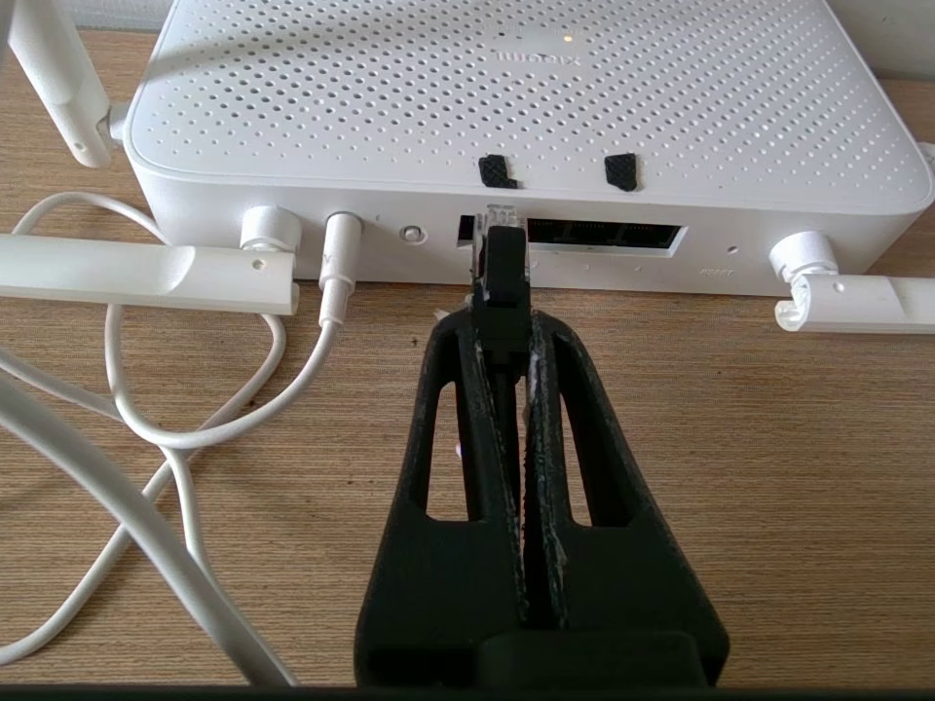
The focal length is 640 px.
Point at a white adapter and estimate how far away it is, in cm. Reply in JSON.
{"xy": [322, 108], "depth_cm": 15.4}
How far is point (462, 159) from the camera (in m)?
0.149
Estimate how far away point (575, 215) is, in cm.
15.1
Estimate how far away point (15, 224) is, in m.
0.176
